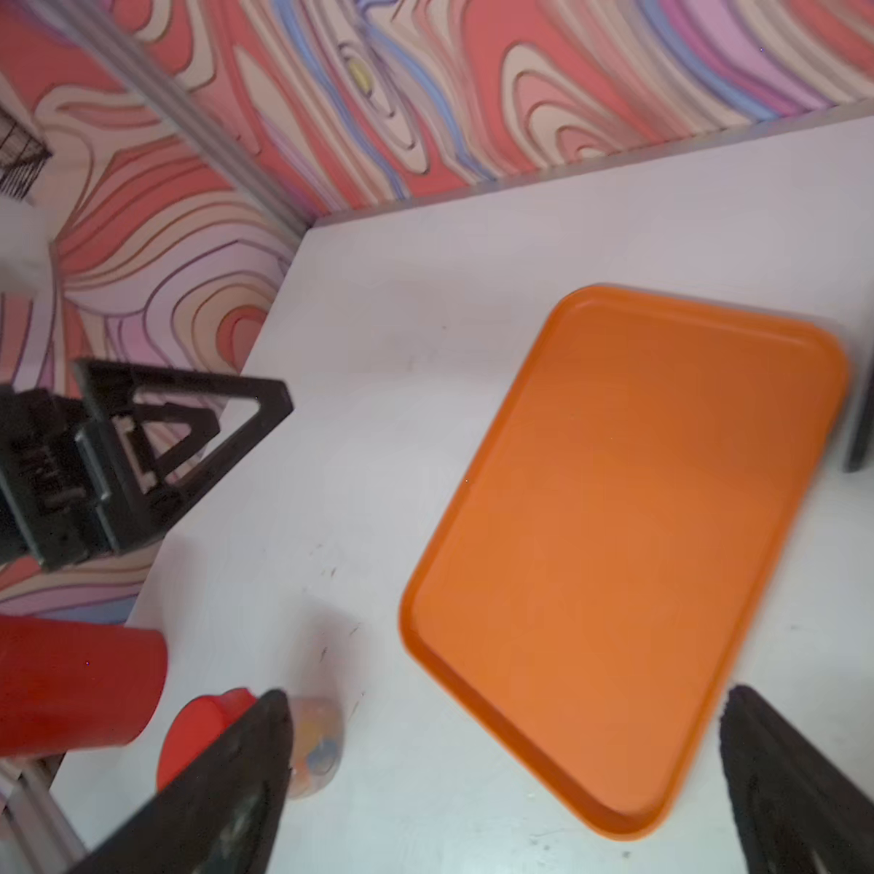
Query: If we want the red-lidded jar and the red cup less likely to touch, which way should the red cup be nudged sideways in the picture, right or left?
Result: left
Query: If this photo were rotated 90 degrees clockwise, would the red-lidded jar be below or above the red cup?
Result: below
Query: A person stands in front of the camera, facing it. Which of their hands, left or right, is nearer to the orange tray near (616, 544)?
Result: left
